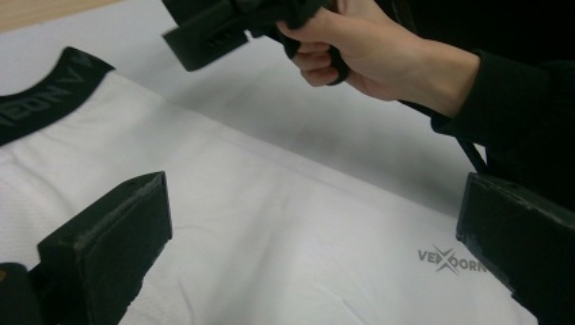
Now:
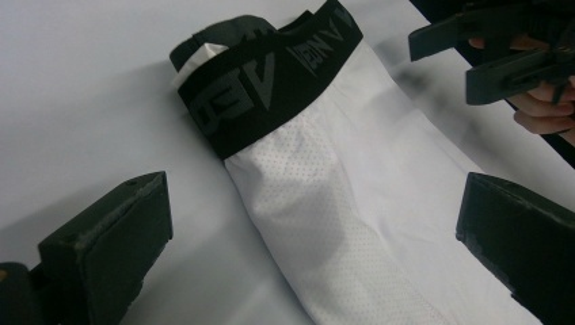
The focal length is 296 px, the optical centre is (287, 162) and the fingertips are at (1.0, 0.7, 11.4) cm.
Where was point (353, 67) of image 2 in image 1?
[102, 100]
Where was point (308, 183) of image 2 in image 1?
out of view
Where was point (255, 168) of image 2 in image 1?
out of view
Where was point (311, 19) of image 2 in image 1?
[51, 73]
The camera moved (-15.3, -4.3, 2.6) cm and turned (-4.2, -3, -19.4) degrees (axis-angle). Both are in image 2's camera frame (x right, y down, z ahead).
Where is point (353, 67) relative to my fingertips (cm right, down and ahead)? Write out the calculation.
Same point in image 1: (102, 100)
Lens distortion: small
Without the rotation = (102, 100) rotated by (4.2, 3, 19.4) degrees = (152, 24)
Disparity in x = 152 − 353 = -201 px
Pixels from centre = 152 − 287 = -135 px
Depth = (focal length × move right − pixels from centre × move ahead) / disparity = (296 × (-15.3) − (-135) × 2.6) / (-201) = (-4528.8 − (-351)) / (-201) = -4177.8 / (-201) = 20.8 cm
Right of the camera = (x − centre x) × depth / focal length = (353 − 287) × 20.8 / 296 = 4.6 cm
Down from the camera = (y − centre y) × depth / focal length = (67 − 162) × 20.8 / 296 = -6.7 cm
Offset = (right, down, depth) − fingertips = (4.6, -6.7, 20.8) − (1.0, 0.7, 11.4) = (3.6, -7.4, 9.4) cm
If I closed now, would that point be between the fingertips? no
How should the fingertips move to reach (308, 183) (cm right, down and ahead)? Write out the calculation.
Same point in image 1: out of view, so can't triangulate
Depth ≈ 12.7 cm
Right of the camera = (x − centre x) × depth / focal length = (308 − 287) × 12.7 / 296 = 0.9 cm
Down from the camera = (y − centre y) × depth / focal length = (183 − 162) × 12.7 / 296 = 0.9 cm
Offset = (right, down, depth) − fingertips = (0.9, 0.9, 12.7) − (1.0, 0.7, 11.4) = (-0.1, 0.2, 1.3) cm
If I closed now, would that point be between the fingertips? maybe
